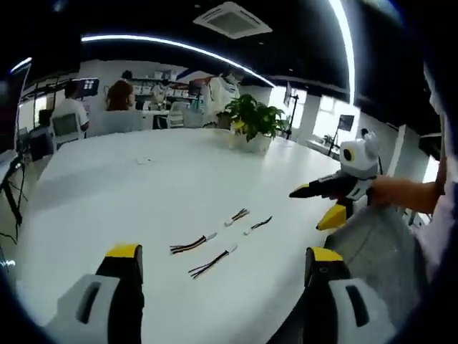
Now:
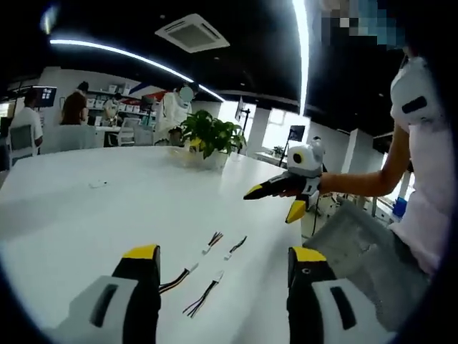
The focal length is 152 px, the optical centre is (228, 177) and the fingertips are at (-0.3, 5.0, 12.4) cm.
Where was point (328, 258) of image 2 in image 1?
[346, 256]
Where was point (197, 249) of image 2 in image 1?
[220, 221]
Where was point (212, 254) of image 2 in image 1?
[233, 228]
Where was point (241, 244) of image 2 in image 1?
[264, 222]
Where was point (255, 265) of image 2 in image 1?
[272, 244]
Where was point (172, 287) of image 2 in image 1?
[187, 249]
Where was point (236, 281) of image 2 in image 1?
[248, 255]
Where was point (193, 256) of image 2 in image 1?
[214, 226]
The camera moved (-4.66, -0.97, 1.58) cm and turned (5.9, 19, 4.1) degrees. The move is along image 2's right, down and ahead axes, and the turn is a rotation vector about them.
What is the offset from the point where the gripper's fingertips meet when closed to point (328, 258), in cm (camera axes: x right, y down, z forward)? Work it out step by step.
In image 1: (346, 256)
Lens distortion: too large to triangulate
Estimated depth: about 22.8 cm
Right of the camera: about 20.6 cm
Down from the camera: about 16.8 cm
Offset = (right, down, depth) - fingertips = (20.6, 16.8, 22.8) - (-0.3, 5.0, 12.4) = (20.9, 11.8, 10.4) cm
Is that point where the fingertips would close? no
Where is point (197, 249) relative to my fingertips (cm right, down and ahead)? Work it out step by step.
In image 1: (220, 221)
Lens distortion: too large to triangulate
Estimated depth: about 26.0 cm
Right of the camera: about -5.8 cm
Down from the camera: about 13.8 cm
Offset = (right, down, depth) - fingertips = (-5.8, 13.8, 26.0) - (-0.3, 5.0, 12.4) = (-5.5, 8.8, 13.6) cm
Is that point where the fingertips would close? no
